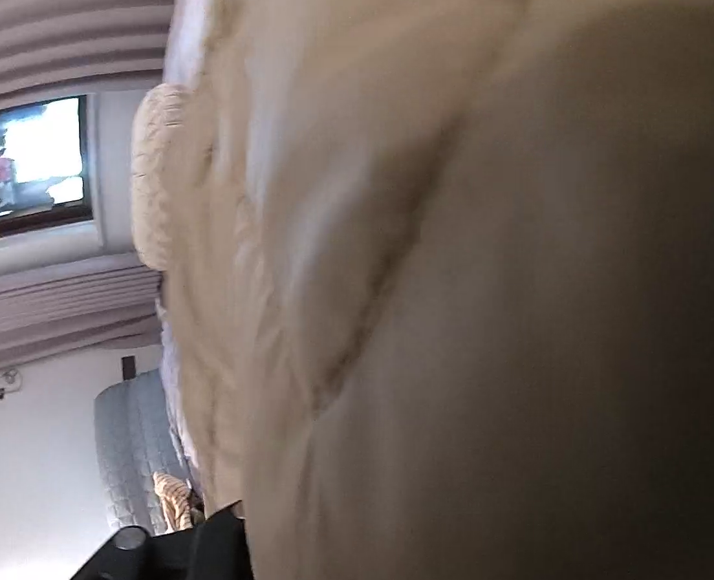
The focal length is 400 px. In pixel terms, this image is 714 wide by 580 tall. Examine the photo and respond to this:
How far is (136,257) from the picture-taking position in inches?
74.19

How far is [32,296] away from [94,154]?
32.30 inches

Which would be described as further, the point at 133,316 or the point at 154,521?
the point at 133,316

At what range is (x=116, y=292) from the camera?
1.891 metres

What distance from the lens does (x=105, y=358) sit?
81.40 inches

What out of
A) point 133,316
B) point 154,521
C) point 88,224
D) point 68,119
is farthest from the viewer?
point 133,316

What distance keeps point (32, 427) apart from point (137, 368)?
2.545 ft

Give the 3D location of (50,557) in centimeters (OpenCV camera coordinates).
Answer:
(-148.8, 121.9, 113.4)

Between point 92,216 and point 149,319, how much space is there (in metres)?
0.736

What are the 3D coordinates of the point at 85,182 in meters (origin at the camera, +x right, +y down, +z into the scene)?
(-1.432, -0.613, 1.700)

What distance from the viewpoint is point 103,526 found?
4.425ft

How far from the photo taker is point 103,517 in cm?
138.0

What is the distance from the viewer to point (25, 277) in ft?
5.103

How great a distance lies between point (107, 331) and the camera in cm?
207.1

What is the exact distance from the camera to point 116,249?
1.864 metres

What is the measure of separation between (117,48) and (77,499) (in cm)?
205.9

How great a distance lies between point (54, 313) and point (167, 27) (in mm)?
1586

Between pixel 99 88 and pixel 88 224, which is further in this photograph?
pixel 88 224

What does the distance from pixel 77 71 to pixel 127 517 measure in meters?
1.852

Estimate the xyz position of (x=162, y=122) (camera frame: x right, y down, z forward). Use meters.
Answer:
(-0.330, -0.295, 0.580)

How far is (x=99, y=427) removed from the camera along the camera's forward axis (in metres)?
1.576

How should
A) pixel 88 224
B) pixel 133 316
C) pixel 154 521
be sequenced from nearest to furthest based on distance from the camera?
pixel 154 521, pixel 88 224, pixel 133 316
